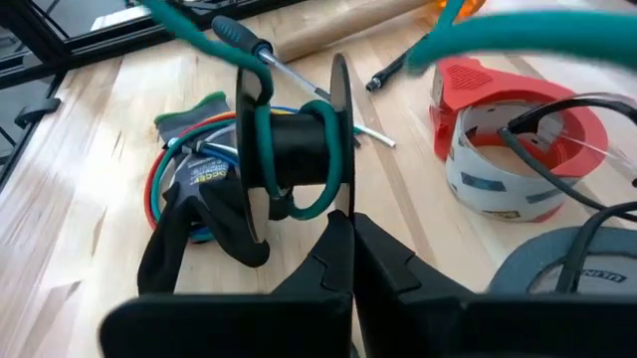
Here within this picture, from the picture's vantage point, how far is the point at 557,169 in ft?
0.605

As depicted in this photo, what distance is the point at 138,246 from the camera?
27.8 cm

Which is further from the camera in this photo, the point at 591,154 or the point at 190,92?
the point at 190,92

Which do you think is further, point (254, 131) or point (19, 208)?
point (19, 208)

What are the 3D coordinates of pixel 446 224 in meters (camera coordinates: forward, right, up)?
(0.236, 0.095, -0.035)

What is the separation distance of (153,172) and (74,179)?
0.121m

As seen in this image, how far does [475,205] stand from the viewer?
0.236 m

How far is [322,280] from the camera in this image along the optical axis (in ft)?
0.207

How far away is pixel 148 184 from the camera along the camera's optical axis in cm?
29.4

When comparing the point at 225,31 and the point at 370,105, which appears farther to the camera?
the point at 225,31

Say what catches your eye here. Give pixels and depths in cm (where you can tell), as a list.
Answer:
- thin dark cord (545, 166)
- small black spool (294, 149): 11.9 cm
- teal cord (333, 158)
- red tape roll (473, 157): 21.2 cm

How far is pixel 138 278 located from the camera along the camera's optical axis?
208mm

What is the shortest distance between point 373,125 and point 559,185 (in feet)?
0.545

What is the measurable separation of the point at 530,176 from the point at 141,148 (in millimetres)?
364

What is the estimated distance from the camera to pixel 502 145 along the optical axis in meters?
0.268

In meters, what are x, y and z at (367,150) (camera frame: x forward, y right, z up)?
(0.293, 0.046, 0.024)

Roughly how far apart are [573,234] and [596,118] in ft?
0.330

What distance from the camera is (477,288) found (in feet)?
0.675
